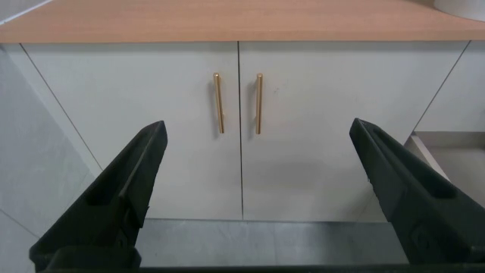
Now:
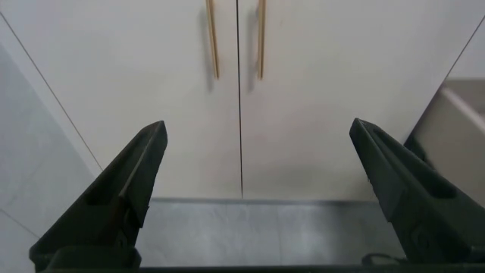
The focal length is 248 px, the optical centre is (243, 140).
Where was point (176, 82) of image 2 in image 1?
[187, 132]
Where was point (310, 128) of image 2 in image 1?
[301, 166]
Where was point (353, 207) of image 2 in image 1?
[343, 225]
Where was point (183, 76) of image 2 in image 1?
[193, 128]
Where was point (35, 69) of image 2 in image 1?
[68, 122]
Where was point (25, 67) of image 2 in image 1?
[59, 121]
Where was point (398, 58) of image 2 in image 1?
[374, 116]
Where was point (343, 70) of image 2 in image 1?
[328, 124]
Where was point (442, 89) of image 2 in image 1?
[413, 135]
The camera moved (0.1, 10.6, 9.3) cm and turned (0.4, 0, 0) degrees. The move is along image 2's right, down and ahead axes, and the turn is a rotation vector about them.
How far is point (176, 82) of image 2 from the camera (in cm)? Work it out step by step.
In image 1: (187, 132)
Lens distortion: small
Without the rotation = (187, 132) rotated by (-0.4, 0, 0) degrees = (187, 134)
Disparity in y = 134 - 82 = 52 px
Pixels from centre = 134 - 140 = -6 px
Depth = (focal length × move down - pixels from centre × move ahead) / disparity = (248 × 10.6 - (-6) × 9.3) / 52 = (2628.8 - (-55.8)) / 52 = 2684.6 / 52 = 51.6 cm
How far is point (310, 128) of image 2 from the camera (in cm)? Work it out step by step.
In image 1: (301, 166)
Lens distortion: small
Without the rotation = (301, 166) rotated by (-0.4, 0, 0) degrees = (301, 168)
Disparity in y = 168 - 128 = 40 px
Pixels from centre = 168 - 140 = 28 px
Depth = (focal length × move down - pixels from centre × move ahead) / disparity = (248 × 10.6 - 28 × 9.3) / 40 = (2628.8 - 260.4) / 40 = 2368.4 / 40 = 59.2 cm
